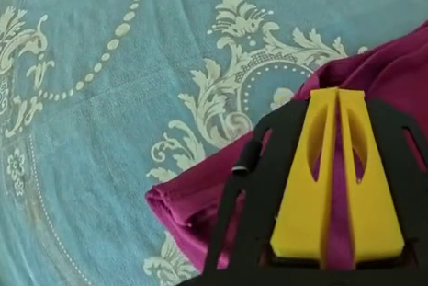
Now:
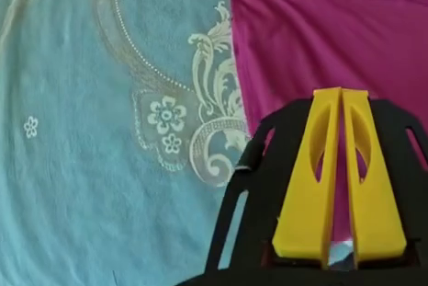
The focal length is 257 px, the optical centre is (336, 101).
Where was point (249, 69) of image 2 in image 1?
out of view
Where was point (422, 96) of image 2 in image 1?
out of view
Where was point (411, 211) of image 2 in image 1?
on the gripper
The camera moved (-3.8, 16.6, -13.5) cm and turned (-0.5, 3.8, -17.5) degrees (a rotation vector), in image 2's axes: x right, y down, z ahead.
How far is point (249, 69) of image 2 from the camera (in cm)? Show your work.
In image 1: out of view, so can't triangulate
Estimated depth ≈ 28.3 cm
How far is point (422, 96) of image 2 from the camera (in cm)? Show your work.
In image 1: out of view, so can't triangulate
Estimated depth ≈ 37.8 cm
